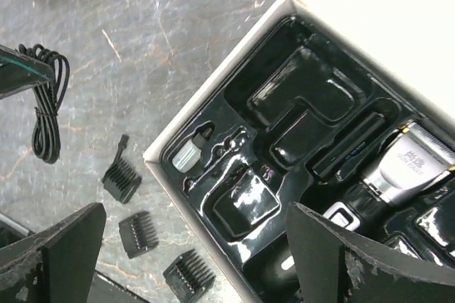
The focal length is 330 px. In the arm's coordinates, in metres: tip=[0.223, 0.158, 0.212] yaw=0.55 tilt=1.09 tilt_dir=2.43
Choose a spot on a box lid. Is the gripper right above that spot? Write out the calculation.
Box lid: pixel (422, 47)
Where the gripper would land: (299, 210)
Offset right in the picture: about 0.106 m
Offset up in the picture: about 0.112 m
Picture right, in the arm's axes = (cos(yaw), sin(yaw)) = (cos(0.55), sin(0.55)) = (0.853, 0.523)
Picture up, in the arm's axes = (-sin(yaw), cos(yaw)) = (-0.523, 0.853)
Move = offset right * picture right + offset up * picture up = 0.106 * (0.853, 0.523) + 0.112 * (-0.523, 0.853) = (0.032, 0.151) m
Target = tip + move = (0.223, 0.158) + (0.032, 0.151) = (0.255, 0.309) m
Distance to move = sqrt(0.032^2 + 0.151^2) = 0.154 m
Lined up (within 0.02 m)? 0.154 >= 0.02, so no
